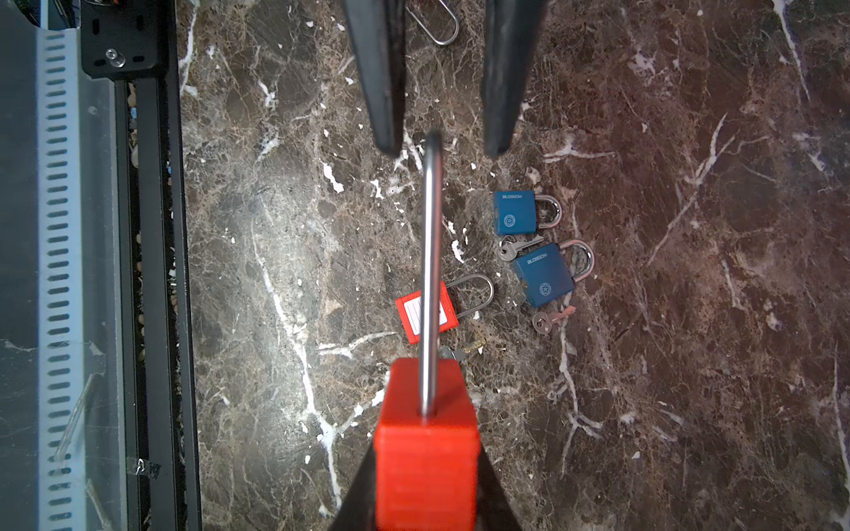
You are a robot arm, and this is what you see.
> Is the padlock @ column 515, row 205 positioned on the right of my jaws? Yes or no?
Yes.
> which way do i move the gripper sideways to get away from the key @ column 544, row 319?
Left.
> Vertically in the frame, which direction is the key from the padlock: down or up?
Down.
